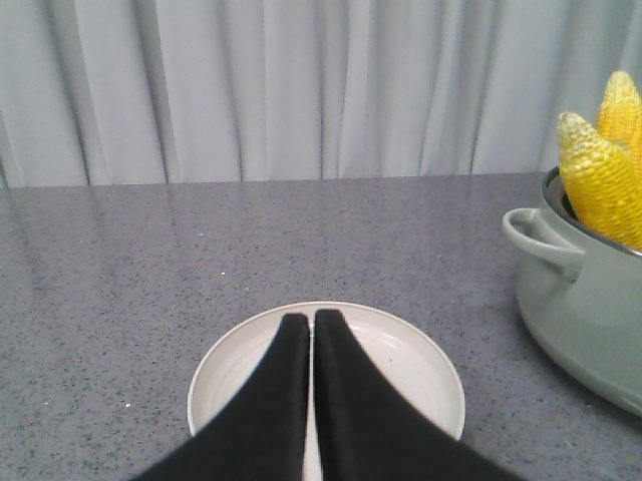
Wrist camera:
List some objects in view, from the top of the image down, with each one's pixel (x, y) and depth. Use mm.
1. white curtain: [92, 91]; 707 mm
2. yellow corn cob: [619, 117]; 424 mm
3. yellow corn cob: [604, 191]; 331 mm
4. gray-green pot: [579, 290]; 347 mm
5. white plate: [407, 357]; 399 mm

